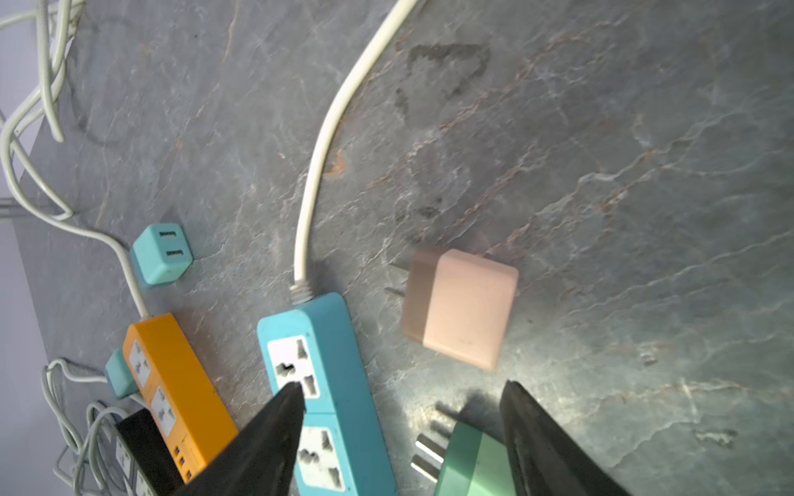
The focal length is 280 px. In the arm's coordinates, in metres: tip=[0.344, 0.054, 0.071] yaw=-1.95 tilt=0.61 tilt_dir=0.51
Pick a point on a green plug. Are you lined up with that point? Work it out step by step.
Green plug: pixel (475, 463)
Going straight down, the gripper lands at: (434, 352)
Offset right in the picture ≈ 0.019 m
Offset up in the picture ≈ -0.046 m
Picture right, in the arm's axes = (cos(yaw), sin(yaw)) = (cos(-1.95), sin(-1.95)) = (-0.370, -0.929)
Picture up, in the arm's axes = (-sin(yaw), cos(yaw)) = (0.929, -0.370)
Move = offset right * picture right + offset up * picture up = 0.019 * (-0.370, -0.929) + (-0.046) * (0.929, -0.370) = (-0.050, -0.001) m
Target = tip + move = (0.344, 0.054) + (-0.050, -0.001) = (0.294, 0.053) m
Length of the move = sqrt((-0.050)^2 + (-0.001)^2) = 0.050 m
Lined up (within 0.02 m)? 0.050 >= 0.02, so no
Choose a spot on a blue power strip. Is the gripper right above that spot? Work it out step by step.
Blue power strip: pixel (307, 338)
Going straight down, the gripper lands at: (434, 352)
Offset right in the picture ≈ -0.073 m
Offset up in the picture ≈ -0.006 m (measured parallel to the ground, though from here the point appears above the landing spot)
Picture right, in the arm's axes = (cos(yaw), sin(yaw)) = (cos(-1.95), sin(-1.95)) = (-0.370, -0.929)
Picture up, in the arm's axes = (-sin(yaw), cos(yaw)) = (0.929, -0.370)
Move = offset right * picture right + offset up * picture up = -0.073 * (-0.370, -0.929) + (-0.006) * (0.929, -0.370) = (0.021, 0.070) m
Target = tip + move = (0.344, 0.054) + (0.021, 0.070) = (0.365, 0.124) m
Length of the move = sqrt(0.021^2 + 0.070^2) = 0.073 m
Lined up (within 0.02 m)? 0.073 >= 0.02, so no
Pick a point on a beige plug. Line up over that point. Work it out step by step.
Beige plug: pixel (461, 286)
Going straight down, the gripper lands at: (434, 352)
Offset right in the picture ≈ 0.012 m
Offset up in the picture ≈ 0.030 m
Picture right, in the arm's axes = (cos(yaw), sin(yaw)) = (cos(-1.95), sin(-1.95)) = (-0.370, -0.929)
Picture up, in the arm's axes = (-sin(yaw), cos(yaw)) = (0.929, -0.370)
Move = offset right * picture right + offset up * picture up = 0.012 * (-0.370, -0.929) + 0.030 * (0.929, -0.370) = (0.023, -0.022) m
Target = tip + move = (0.344, 0.054) + (0.023, -0.022) = (0.367, 0.032) m
Length of the move = sqrt(0.023^2 + (-0.022)^2) = 0.032 m
Lined up before the move (within 0.02 m)? 0.032 >= 0.02, so no
